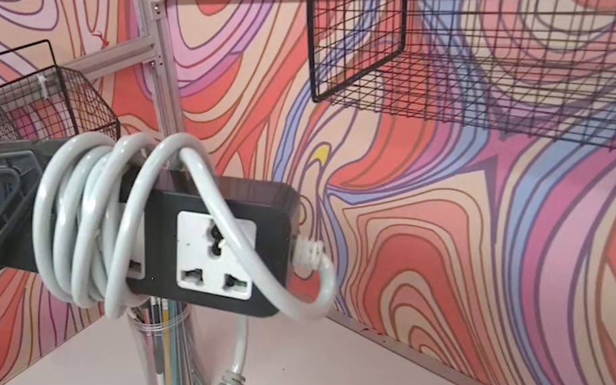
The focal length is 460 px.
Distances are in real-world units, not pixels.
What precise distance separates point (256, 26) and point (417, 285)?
1.312 ft

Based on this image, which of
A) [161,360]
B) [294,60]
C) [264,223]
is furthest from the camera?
[294,60]

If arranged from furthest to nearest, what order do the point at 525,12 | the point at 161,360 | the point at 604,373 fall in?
the point at 604,373, the point at 161,360, the point at 525,12

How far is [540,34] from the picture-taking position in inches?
19.33

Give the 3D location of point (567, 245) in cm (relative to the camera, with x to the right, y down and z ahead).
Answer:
(25.1, 5.5, 54.1)

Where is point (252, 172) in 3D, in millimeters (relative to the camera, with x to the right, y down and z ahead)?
(-101, -29, 775)

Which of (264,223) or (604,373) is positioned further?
(604,373)

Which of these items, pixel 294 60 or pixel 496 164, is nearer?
pixel 496 164

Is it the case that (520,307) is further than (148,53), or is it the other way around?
(148,53)

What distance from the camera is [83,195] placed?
18.1 cm

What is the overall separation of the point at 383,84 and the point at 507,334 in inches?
12.47

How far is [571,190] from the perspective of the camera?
0.522 metres

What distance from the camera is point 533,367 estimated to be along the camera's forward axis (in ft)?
1.994

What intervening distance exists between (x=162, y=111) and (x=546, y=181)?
576mm

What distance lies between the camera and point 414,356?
0.679 meters

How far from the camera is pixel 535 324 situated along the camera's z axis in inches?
23.23

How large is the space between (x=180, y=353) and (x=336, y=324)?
268 millimetres

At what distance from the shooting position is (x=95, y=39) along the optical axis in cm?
67.6

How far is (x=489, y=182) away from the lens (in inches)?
22.23

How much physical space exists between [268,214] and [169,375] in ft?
1.429

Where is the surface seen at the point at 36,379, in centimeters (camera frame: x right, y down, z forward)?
(-41.1, 26.6, 60.0)

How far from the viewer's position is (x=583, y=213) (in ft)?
1.717

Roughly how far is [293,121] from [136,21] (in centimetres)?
31.1
